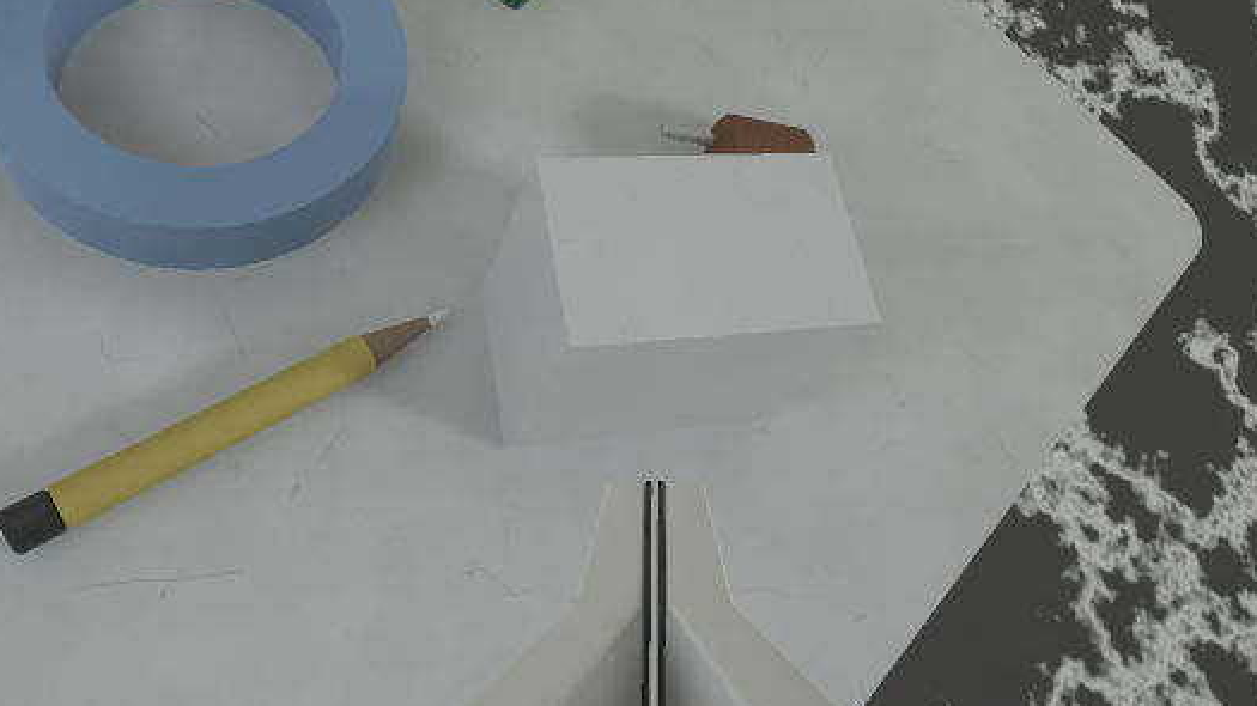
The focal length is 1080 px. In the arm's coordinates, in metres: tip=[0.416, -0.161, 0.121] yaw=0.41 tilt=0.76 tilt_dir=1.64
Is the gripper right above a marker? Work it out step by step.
Marker: pixel (199, 436)
Going straight down, the gripper lands at: (468, 678)
Offset right in the image ≈ -0.070 m
Offset up in the image ≈ 0.049 m
Image right, in the arm's axes = (cos(yaw), sin(yaw)) = (cos(0.41), sin(0.41)) = (0.917, 0.399)
Image up, in the arm's axes = (-sin(yaw), cos(yaw)) = (-0.399, 0.917)
Move = offset right · image right + offset up · image up = -0.070 · (0.917, 0.399) + 0.049 · (-0.399, 0.917) = (-0.084, 0.017) m
Target = tip + move = (0.416, -0.161) + (-0.084, 0.017) = (0.332, -0.144) m
Length of the move = √((-0.084)² + 0.017²) = 0.086 m
Lined up (within 0.02 m)? 0.086 ≥ 0.02, so no
